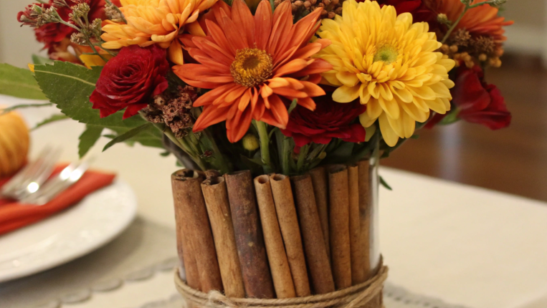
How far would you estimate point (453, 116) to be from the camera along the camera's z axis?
0.47m

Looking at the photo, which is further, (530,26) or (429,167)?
(530,26)

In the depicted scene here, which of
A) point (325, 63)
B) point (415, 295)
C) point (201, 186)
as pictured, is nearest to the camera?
point (325, 63)

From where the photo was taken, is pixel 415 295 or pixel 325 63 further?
pixel 415 295

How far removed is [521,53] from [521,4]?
1.11 feet

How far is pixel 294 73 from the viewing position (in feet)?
1.17

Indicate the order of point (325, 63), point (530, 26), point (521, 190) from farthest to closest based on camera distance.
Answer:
point (530, 26)
point (521, 190)
point (325, 63)

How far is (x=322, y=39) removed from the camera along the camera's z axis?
0.35 m

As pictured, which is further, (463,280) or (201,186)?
(463,280)

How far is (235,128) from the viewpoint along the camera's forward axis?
1.15ft

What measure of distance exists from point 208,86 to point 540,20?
14.6 ft

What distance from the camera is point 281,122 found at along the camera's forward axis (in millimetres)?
338

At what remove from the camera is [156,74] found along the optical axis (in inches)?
14.2

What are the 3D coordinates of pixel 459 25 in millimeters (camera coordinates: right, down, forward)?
(131, -91, 443)

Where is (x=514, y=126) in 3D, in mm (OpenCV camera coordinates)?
(1206, -138, 3129)

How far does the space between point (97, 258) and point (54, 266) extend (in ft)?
0.17

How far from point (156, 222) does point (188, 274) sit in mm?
373

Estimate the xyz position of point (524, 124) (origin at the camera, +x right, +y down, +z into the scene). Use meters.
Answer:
(1.26, -0.15, 3.14)

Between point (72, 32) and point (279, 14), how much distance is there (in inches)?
6.3

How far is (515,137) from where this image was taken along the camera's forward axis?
9.83 feet

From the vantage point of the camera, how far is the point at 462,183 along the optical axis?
2511 mm

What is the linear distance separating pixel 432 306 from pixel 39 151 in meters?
0.75

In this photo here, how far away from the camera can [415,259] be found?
71 centimetres
